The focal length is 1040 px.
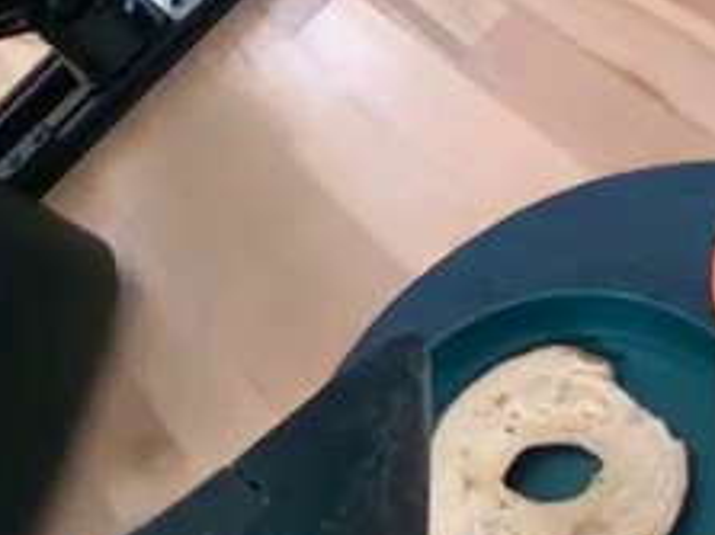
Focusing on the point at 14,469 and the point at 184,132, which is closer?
the point at 14,469

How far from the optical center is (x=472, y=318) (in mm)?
446

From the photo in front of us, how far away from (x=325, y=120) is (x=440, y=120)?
73 mm

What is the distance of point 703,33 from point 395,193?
17.4cm

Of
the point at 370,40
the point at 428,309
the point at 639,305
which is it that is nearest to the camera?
the point at 639,305

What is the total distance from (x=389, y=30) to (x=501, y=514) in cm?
29.4

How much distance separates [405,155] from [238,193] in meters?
0.10

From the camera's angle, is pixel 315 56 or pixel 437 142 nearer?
pixel 437 142

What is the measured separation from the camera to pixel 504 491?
1.377ft

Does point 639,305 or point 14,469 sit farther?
point 14,469

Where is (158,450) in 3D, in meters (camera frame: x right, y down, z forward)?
(-0.098, 0.091, 0.545)

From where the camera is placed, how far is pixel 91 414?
1.893ft

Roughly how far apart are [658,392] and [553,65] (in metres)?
0.19

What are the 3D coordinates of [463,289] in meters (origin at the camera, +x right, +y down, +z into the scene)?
(0.051, 0.010, 0.491)

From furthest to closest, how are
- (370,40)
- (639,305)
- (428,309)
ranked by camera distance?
(370,40) → (428,309) → (639,305)

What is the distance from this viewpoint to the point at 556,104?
0.51 meters

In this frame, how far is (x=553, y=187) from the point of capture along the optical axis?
0.49 metres

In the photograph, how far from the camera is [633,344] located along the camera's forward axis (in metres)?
0.42

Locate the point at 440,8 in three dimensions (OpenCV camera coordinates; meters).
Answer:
(0.048, -0.147, 0.580)

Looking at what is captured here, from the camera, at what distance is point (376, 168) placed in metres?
0.55

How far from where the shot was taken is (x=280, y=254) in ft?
1.83

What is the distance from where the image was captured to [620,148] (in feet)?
1.59

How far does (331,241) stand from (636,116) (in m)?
0.17
